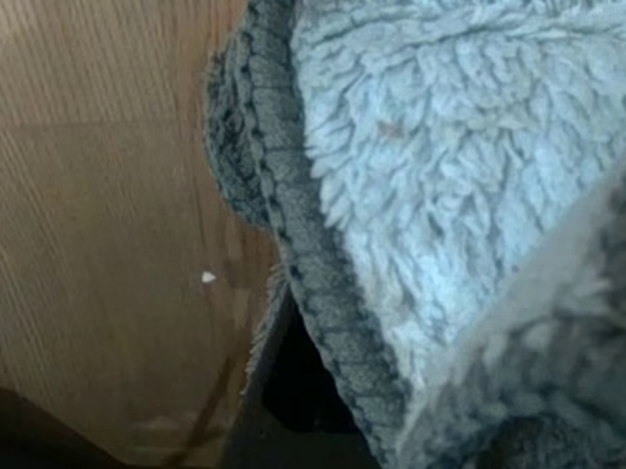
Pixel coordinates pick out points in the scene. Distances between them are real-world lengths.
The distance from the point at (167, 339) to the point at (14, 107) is 15.4 cm.
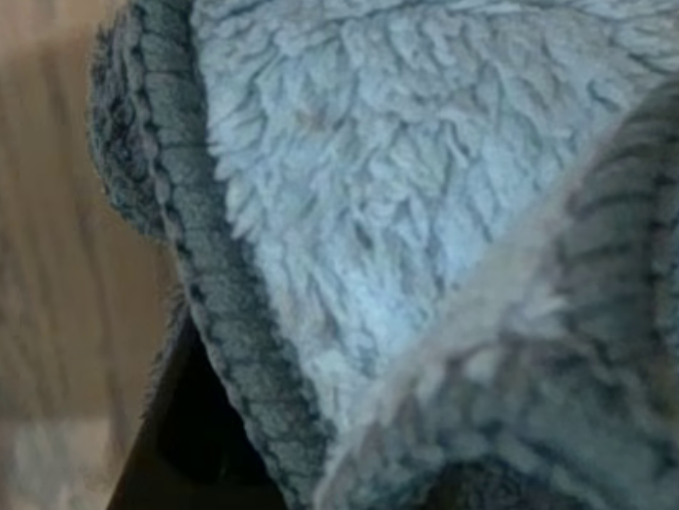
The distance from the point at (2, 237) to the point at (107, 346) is 3.0 cm.
